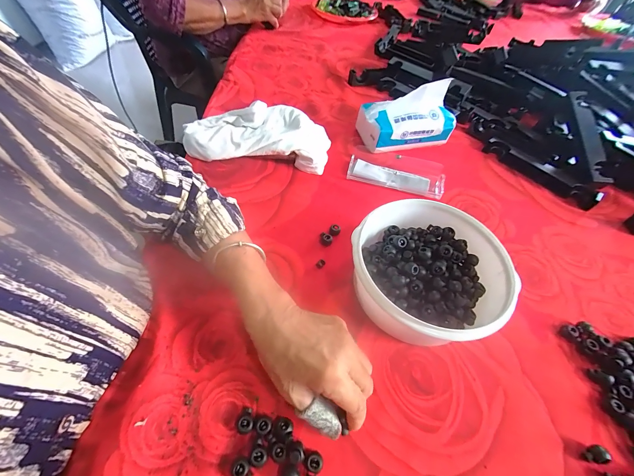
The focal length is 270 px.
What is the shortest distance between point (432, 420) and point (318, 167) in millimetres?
358

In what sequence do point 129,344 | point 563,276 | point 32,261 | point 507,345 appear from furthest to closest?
point 563,276
point 507,345
point 129,344
point 32,261

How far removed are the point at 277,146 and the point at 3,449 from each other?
40.1cm

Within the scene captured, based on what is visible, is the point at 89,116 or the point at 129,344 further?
the point at 129,344

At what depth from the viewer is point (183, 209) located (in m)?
0.287

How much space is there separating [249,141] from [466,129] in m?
0.436

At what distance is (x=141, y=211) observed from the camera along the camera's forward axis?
0.247m

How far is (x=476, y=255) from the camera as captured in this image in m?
0.317

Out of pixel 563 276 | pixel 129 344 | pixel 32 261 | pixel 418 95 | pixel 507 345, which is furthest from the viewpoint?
pixel 418 95

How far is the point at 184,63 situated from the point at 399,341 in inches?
36.96

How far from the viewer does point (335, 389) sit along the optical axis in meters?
0.203

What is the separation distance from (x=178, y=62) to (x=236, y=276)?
85.5 cm

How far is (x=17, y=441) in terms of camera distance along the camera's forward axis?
16.4 cm

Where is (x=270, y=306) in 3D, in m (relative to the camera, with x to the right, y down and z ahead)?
(-0.041, 0.061, 0.240)

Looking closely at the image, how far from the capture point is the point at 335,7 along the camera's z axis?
91.0 cm

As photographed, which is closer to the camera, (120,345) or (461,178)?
(120,345)

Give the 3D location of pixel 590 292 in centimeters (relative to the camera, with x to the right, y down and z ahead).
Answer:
(35.4, 7.1, 34.9)

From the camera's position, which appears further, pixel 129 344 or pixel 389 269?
pixel 389 269

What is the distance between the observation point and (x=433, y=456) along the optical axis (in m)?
0.239

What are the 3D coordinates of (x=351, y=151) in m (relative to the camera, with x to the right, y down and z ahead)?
(0.061, -0.155, 0.484)

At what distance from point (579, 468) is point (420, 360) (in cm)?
15.2

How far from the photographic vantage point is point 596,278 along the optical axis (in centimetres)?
36.2

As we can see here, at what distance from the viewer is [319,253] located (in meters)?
0.356
